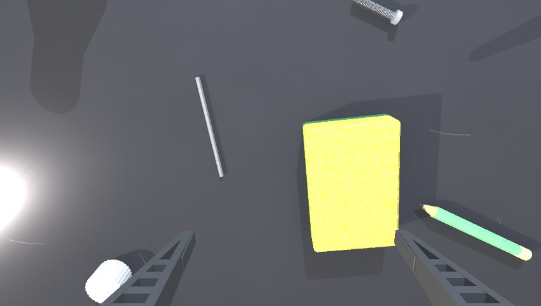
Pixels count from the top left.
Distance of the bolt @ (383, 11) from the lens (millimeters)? 216 millimeters
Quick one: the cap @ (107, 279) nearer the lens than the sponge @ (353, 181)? No
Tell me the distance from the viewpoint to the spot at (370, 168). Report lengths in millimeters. 231 millimeters
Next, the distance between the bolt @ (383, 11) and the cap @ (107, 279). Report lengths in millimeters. 316 millimeters
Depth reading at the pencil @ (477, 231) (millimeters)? 265 millimeters
